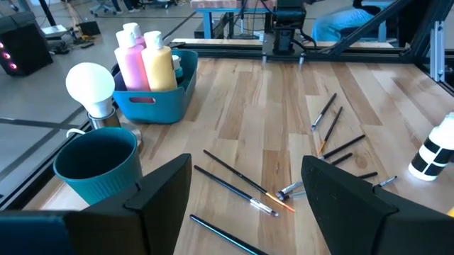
lateral offset of the white cap @ x=153, y=36 from the gripper fingers? Measure in inches. Return JSON. Positive means left. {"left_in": 5.2}
Where does the blue bin @ x=163, y=112 sit laterally compared with the fingertips? Measure in inches. Return JSON. Positive means left. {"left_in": 5.2}
From the fingertips, how far forward (along the gripper axis) is the blue bin @ x=163, y=112? Measure in inches. Return JSON. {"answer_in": 12.3}
Along the gripper's forward direction, how far do the fingertips have left to the white cap @ x=153, y=36? Measure in inches. Return JSON. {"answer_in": 11.9}
